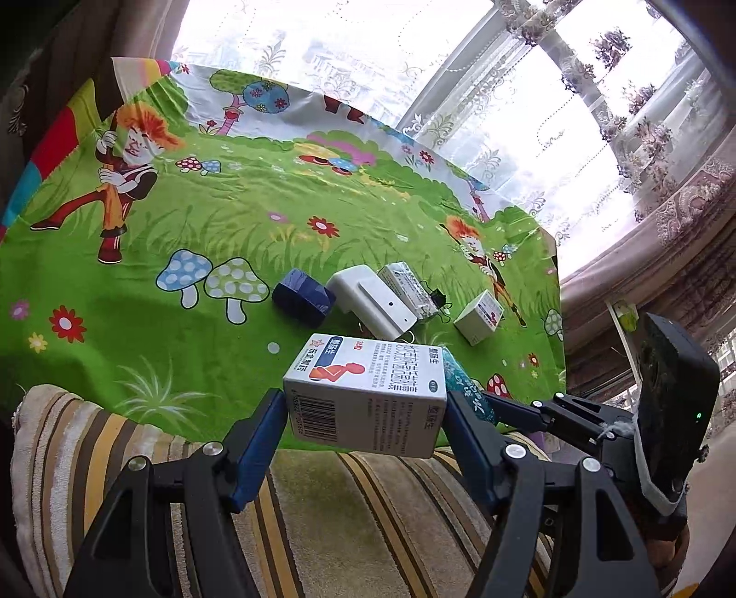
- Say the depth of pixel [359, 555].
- 10.4 centimeters
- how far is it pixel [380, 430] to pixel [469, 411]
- 3.8 centimeters
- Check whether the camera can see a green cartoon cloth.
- yes
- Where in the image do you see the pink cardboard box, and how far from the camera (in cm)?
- not found
